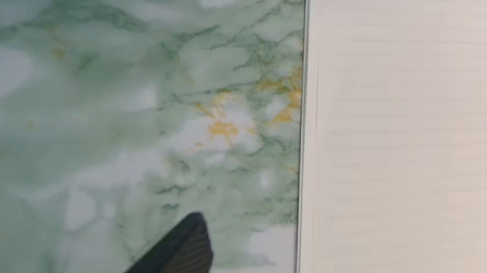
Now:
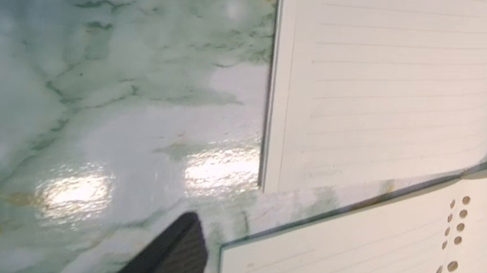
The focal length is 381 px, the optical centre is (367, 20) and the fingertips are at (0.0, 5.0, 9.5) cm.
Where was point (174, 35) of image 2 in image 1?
[221, 208]
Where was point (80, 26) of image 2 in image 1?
[157, 209]
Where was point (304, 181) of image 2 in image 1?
out of view
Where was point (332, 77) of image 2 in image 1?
[350, 231]
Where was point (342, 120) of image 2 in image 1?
out of view
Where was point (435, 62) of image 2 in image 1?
[444, 206]
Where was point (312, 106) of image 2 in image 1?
[334, 262]
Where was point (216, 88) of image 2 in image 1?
[252, 251]
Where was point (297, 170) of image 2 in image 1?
out of view
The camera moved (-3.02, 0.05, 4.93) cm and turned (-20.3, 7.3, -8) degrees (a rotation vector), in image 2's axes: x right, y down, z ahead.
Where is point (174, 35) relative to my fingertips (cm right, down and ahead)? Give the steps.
In image 1: (221, 208)
Lens distortion: small
Without the rotation = (221, 208) rotated by (20.3, -7.3, 8) degrees = (164, 42)
Disparity in x = 164 - 174 = -10 px
Pixels from centre = 164 - 367 = -203 px
Depth = (focal length · move right - pixels from centre · move ahead) / disparity = (381 · (-3.02) - (-203) · 4.93) / (-10) = (-1150.62 - (-1000.79)) / (-10) = -149.83 / (-10) = 15.0 cm
Right of the camera = (x - centre x) · depth / focal length = (174 - 367) · 15.0 / 381 = -7.6 cm
Down from the camera = (y - centre y) · depth / focal length = (35 - 20) · 15.0 / 381 = 0.6 cm
From the fingertips = (right, down, depth) - fingertips = (-7.6, 0.6, 15.0) - (0.0, 5.0, 9.5) = (-7.6, -4.4, 5.5) cm
If I closed now, would that point be between the fingertips? no
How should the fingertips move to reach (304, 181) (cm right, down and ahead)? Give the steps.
In image 1: out of view, so can't triangulate
Depth by eye ≈ 18.6 cm
Right of the camera ≈ -3.1 cm
Down from the camera ≈ 7.4 cm
From the fingertips = (right, down, depth) - fingertips = (-3.1, 7.4, 18.6) - (0.0, 5.0, 9.5) = (-3.1, 2.4, 9.1) cm
If I closed now, would that point be between the fingertips? no
